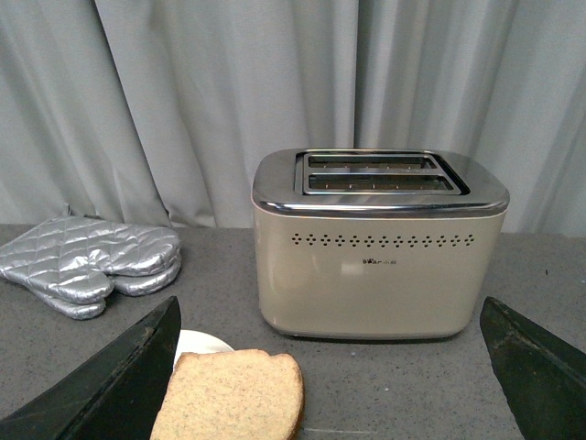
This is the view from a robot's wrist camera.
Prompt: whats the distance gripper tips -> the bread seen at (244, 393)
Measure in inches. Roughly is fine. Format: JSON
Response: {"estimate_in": 11}

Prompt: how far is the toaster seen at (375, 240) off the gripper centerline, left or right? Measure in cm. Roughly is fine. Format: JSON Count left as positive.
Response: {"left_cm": -7}

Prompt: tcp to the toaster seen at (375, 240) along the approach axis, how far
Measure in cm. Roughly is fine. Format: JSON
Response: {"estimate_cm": 21}

